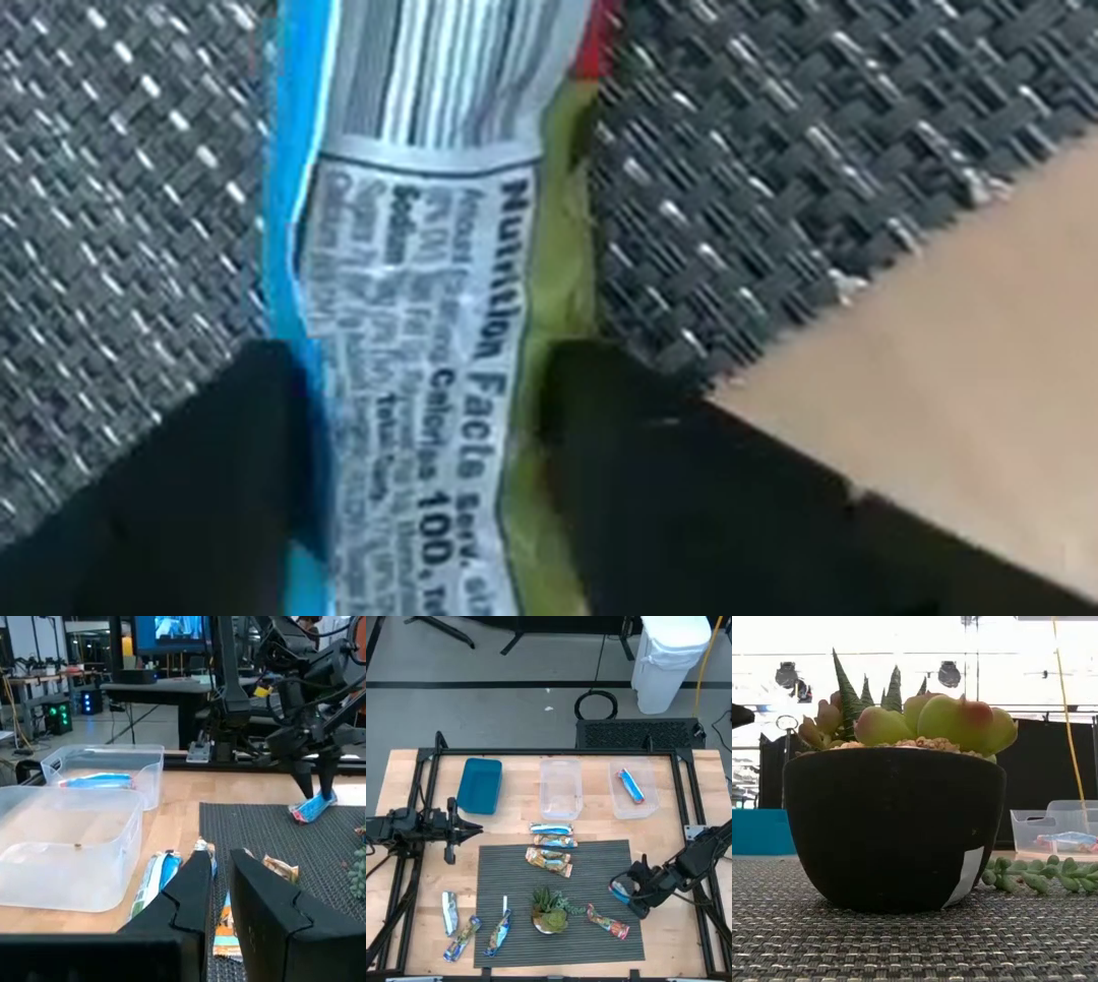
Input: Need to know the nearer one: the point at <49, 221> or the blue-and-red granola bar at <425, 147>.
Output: the blue-and-red granola bar at <425, 147>
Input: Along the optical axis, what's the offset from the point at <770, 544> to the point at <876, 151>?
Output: 0.033 m
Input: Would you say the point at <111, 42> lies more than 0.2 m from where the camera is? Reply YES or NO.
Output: NO
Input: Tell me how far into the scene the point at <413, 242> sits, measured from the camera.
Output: 0.094 m
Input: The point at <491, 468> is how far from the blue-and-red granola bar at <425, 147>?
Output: 0.028 m
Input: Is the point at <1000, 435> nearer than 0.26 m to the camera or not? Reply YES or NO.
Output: YES
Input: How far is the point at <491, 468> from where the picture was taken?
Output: 0.103 m
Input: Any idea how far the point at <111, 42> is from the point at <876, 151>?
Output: 0.078 m
